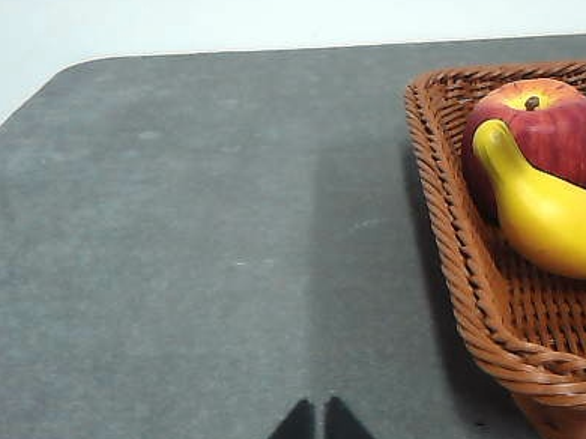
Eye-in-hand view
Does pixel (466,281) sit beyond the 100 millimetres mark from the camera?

yes

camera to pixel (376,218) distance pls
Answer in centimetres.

40.7 centimetres

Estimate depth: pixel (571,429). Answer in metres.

0.231 metres

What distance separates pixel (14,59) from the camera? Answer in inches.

28.6 inches

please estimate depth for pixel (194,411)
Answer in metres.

0.282 metres

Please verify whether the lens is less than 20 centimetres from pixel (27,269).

no

